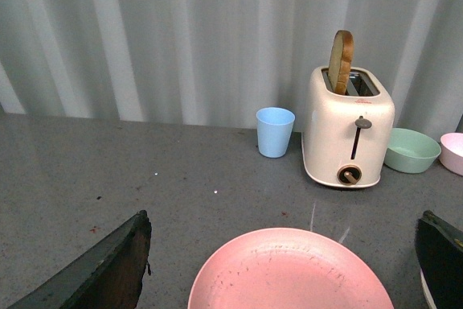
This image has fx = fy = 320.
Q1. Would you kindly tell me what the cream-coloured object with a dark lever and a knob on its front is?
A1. A toaster.

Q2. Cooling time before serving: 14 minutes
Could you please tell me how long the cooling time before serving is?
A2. The cooling time before serving is 14 minutes.

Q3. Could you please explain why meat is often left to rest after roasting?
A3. Resting lets the juices settle back through the meat, so it stays moist when it's carved.

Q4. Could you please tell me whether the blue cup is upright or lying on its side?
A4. It's upright.

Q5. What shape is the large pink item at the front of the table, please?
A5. The large pink item is round.

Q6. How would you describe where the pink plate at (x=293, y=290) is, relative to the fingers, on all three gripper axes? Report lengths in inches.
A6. right: 1.7, down: 10.8 and forward: 7.2

